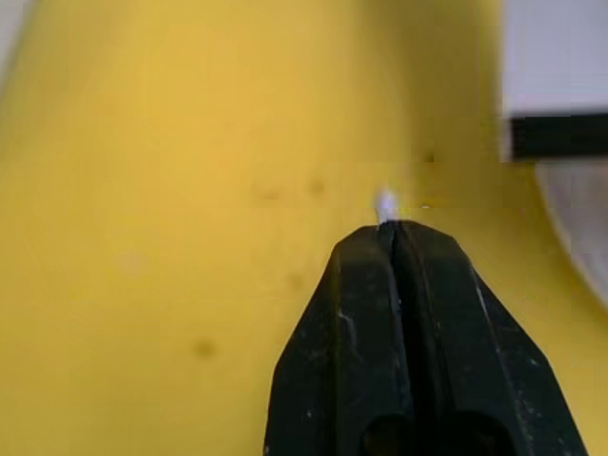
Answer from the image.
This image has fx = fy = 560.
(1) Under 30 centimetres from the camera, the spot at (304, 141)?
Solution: yes
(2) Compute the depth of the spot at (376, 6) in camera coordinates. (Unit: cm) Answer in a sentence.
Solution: The depth of the spot at (376, 6) is 18.6 centimetres.
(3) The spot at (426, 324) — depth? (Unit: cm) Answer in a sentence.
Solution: The range from the camera to the spot at (426, 324) is 6.8 centimetres.
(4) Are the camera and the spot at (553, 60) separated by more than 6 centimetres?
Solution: yes
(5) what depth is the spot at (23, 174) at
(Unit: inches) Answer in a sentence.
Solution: In camera coordinates, the spot at (23, 174) has a depth of 5.0 inches.
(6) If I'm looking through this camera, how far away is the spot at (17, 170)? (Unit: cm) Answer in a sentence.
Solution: The z-distance from the camera to the spot at (17, 170) is 12.7 centimetres.
